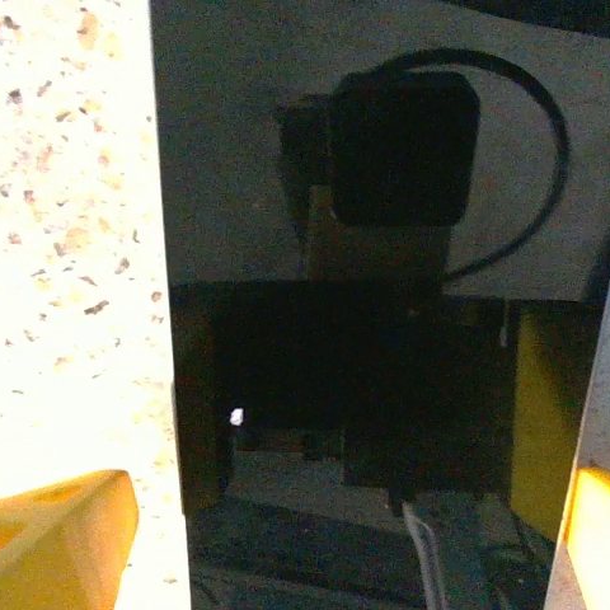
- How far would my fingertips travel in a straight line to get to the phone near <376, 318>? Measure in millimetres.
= 34
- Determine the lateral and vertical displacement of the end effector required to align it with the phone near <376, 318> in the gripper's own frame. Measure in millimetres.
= right by 5, up by 31
